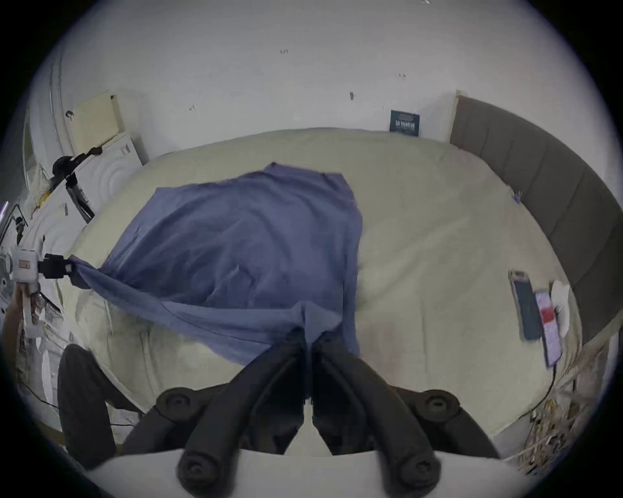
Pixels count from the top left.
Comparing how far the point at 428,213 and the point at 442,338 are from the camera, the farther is the point at 428,213.
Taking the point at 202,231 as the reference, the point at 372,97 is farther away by 0.42m.
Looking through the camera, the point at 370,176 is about 0.42m away.
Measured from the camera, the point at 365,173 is 0.43m away.
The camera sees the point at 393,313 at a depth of 0.21m.
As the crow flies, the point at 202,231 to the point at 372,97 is 1.02m.
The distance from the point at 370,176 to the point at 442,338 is 0.38m.
